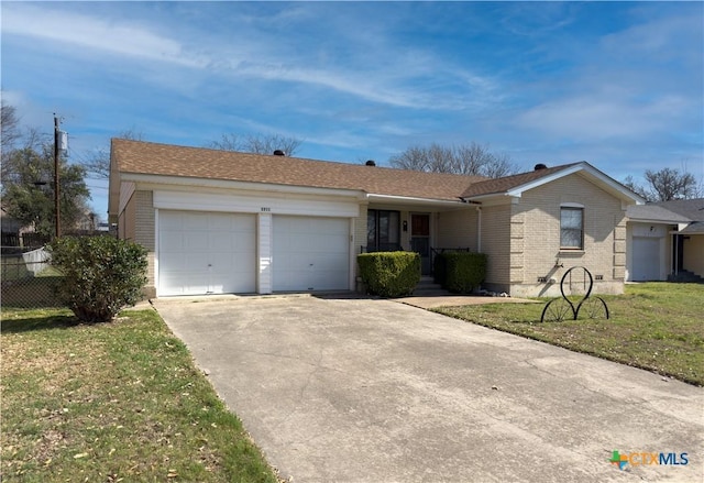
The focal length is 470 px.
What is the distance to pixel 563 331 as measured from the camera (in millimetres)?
8492

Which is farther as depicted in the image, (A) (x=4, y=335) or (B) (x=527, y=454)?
(A) (x=4, y=335)

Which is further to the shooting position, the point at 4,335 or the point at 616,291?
the point at 616,291

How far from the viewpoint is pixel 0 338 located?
23.4ft

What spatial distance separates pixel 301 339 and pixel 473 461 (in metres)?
4.38

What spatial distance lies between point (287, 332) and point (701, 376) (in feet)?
19.3

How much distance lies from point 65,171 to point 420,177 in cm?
3105

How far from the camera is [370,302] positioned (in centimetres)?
1216

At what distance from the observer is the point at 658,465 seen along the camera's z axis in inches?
143

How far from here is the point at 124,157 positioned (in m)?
12.1

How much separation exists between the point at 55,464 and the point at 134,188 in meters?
9.48

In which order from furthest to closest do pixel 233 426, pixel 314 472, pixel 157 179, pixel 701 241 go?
pixel 701 241 > pixel 157 179 > pixel 233 426 > pixel 314 472

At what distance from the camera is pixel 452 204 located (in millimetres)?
14984

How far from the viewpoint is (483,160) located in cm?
3947

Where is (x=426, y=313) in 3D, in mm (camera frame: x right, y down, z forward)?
(1669, 1607, 10617)

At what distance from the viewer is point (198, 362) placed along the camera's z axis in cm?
614

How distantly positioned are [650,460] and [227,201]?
10.8 meters

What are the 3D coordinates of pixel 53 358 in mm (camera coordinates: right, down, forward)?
(-3769, 1472, 5961)

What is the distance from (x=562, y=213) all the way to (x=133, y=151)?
1285 cm

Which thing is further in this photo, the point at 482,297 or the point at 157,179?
the point at 482,297

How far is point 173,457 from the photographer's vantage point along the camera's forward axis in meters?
3.40

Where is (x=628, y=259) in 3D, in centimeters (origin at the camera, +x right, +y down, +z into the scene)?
(1254, 80, 2141)

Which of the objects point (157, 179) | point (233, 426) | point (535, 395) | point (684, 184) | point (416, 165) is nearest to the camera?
point (233, 426)
